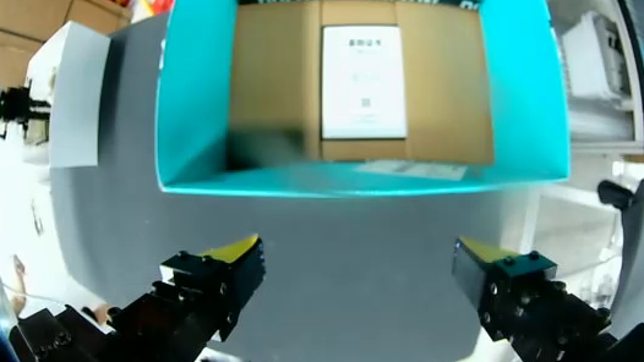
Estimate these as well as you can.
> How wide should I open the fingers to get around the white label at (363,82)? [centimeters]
Probably around 11.1cm.
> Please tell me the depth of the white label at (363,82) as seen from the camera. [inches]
Approximately 13.6in.
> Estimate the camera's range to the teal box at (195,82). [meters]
Somewhere near 0.249m.
